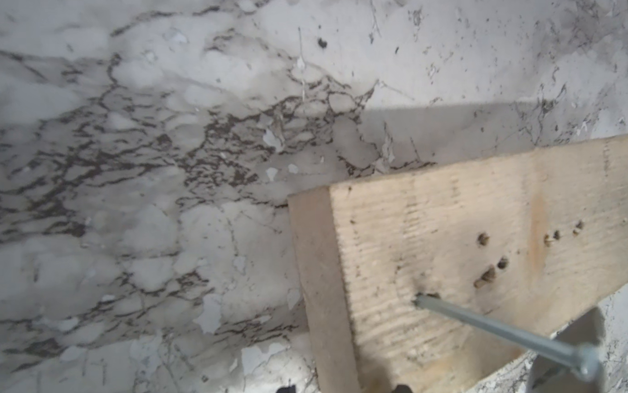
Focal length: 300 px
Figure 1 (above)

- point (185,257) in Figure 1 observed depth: 4 in
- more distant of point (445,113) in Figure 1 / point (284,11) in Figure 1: point (445,113) in Figure 1
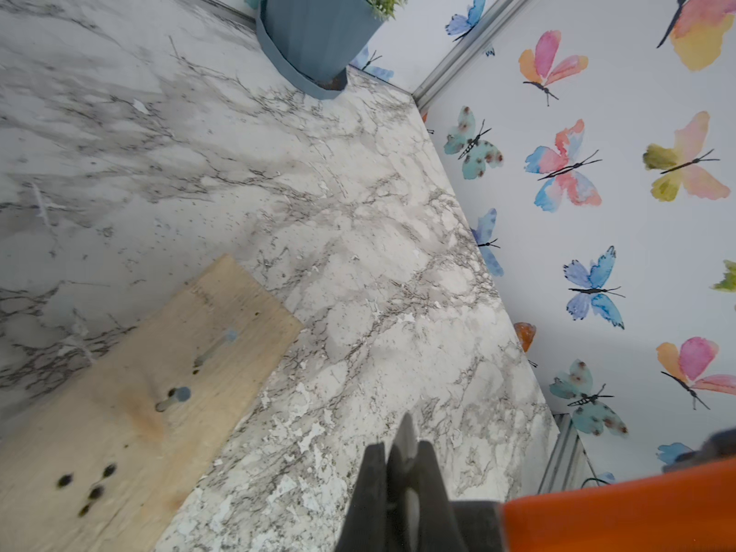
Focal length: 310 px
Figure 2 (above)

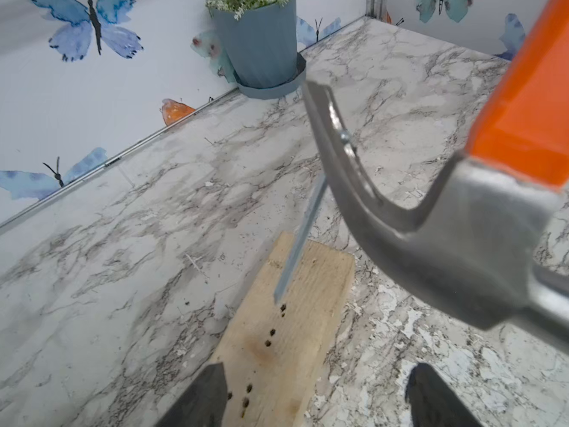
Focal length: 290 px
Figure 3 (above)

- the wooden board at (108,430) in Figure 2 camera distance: 7 in
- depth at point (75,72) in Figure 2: 10 in
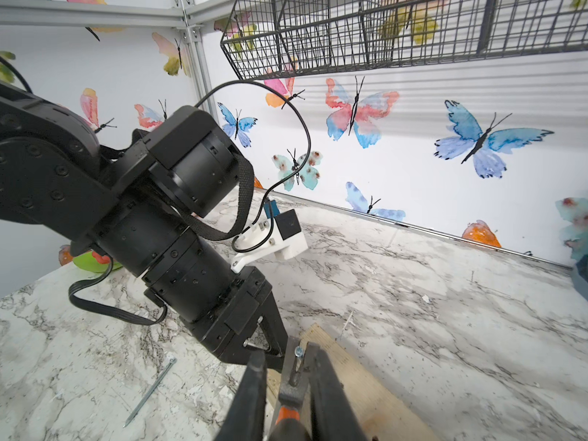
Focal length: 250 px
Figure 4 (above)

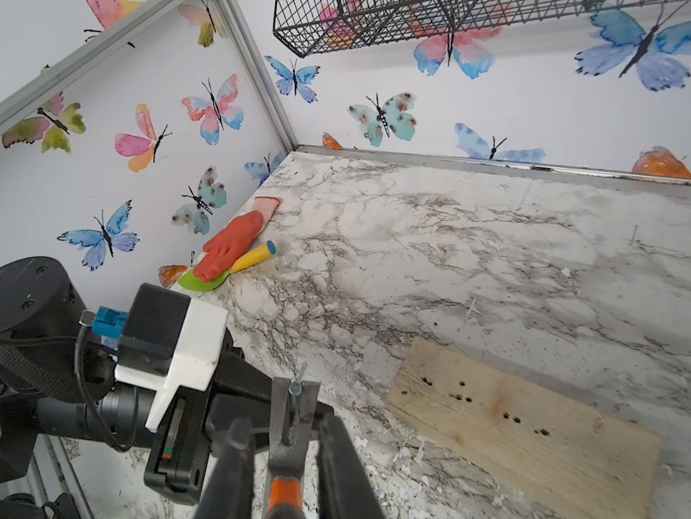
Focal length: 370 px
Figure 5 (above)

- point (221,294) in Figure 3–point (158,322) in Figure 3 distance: 3 in
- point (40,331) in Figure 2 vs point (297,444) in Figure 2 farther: point (297,444) in Figure 2
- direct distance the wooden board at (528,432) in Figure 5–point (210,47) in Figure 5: 30 in
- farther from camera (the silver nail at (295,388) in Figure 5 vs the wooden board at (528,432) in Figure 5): the wooden board
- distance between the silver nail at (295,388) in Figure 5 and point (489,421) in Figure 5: 13 in
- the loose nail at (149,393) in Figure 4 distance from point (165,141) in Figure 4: 10 in
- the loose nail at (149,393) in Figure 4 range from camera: 11 in
